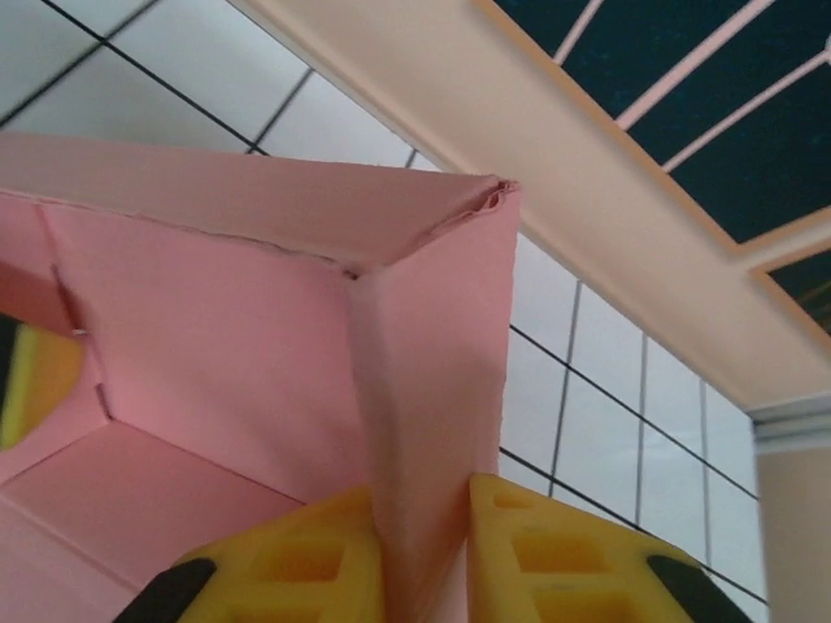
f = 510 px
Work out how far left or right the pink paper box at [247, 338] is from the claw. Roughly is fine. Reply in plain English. I need to move sideways to line up with the pink paper box at [247, 338], and the move is 2 inches left.
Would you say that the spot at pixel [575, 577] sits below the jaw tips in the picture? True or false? True.
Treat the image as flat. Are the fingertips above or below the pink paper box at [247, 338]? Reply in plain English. The fingertips appear below the pink paper box at [247, 338] in the image.
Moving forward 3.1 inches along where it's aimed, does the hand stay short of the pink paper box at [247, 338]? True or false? false
